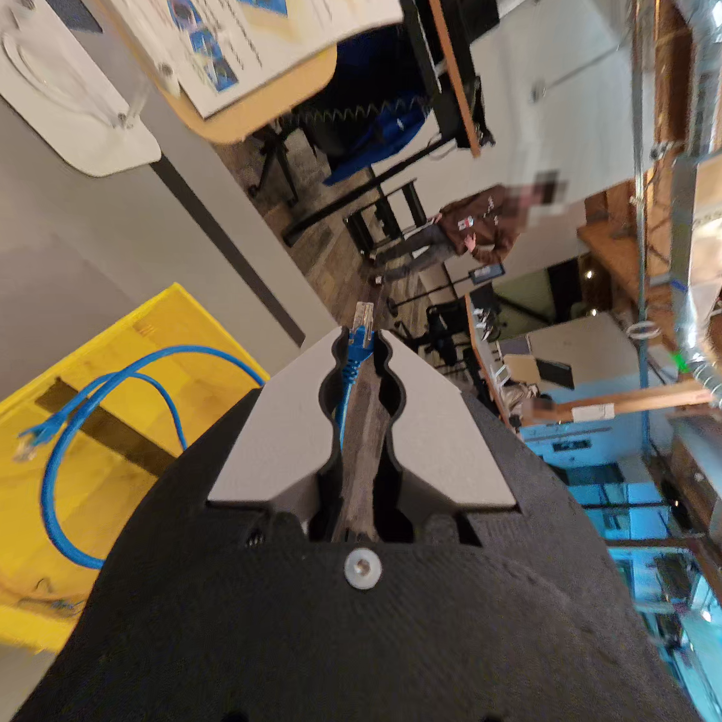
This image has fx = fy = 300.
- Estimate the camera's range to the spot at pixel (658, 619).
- About 483.1 cm
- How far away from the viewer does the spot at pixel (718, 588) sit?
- About 444.2 cm
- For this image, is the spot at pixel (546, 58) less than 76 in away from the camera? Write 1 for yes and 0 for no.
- 0
